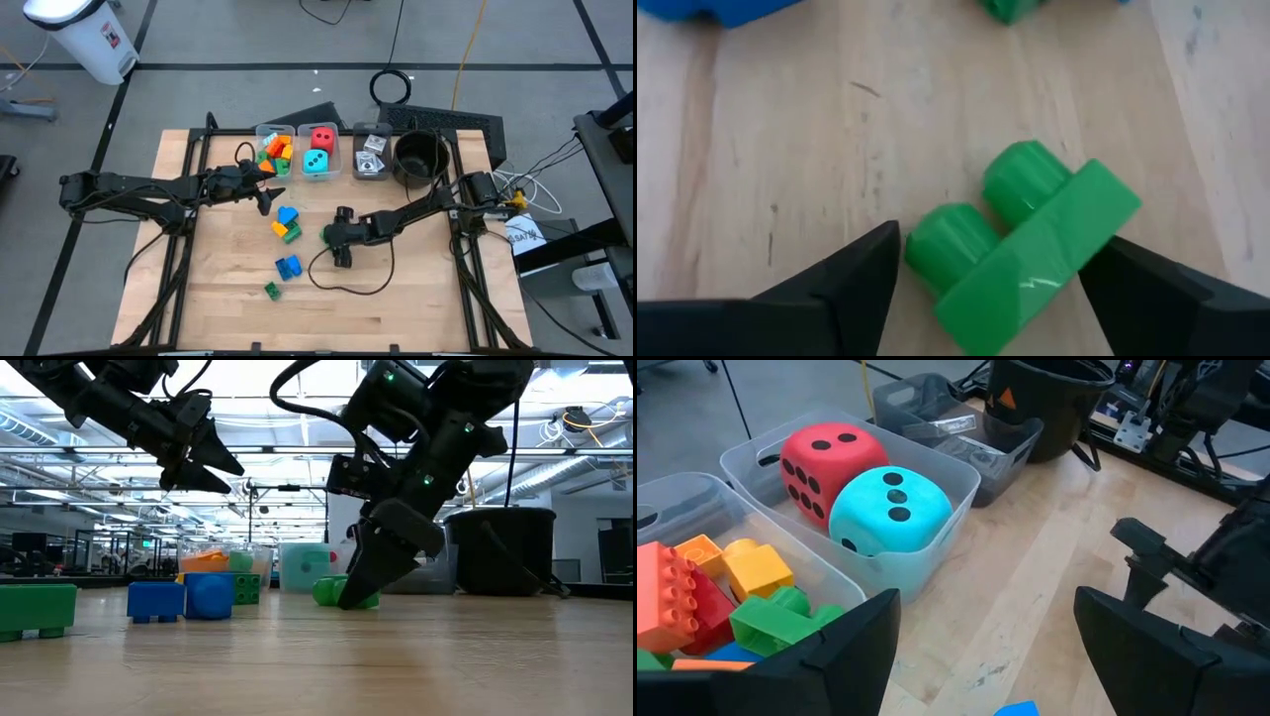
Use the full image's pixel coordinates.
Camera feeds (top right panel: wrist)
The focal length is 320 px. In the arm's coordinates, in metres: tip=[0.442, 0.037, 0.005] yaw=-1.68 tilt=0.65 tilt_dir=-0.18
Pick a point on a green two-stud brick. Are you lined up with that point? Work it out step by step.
Green two-stud brick: pixel (1022, 247)
Spot straight below the gripper: (986, 233)
Error right in the picture ≈ 0.006 m
Error up in the picture ≈ -0.006 m
Picture right, in the arm's axes = (cos(yaw), sin(yaw)) = (cos(-1.68), sin(-1.68)) = (-0.109, -0.994)
Picture up, in the arm's axes = (-sin(yaw), cos(yaw)) = (0.994, -0.109)
Move = error right · picture right + error up · picture up = 0.006 · (-0.109, -0.994) + (-0.006) · (0.994, -0.109) = (-0.007, -0.005) m
Goal = tip + move = (0.442, 0.037) + (-0.007, -0.005) = (0.435, 0.032) m
Distance to move = √((-0.007)² + (-0.005)²) = 0.009 m
Lined up (within 0.02 m)? 0.009 < 0.02, so yes
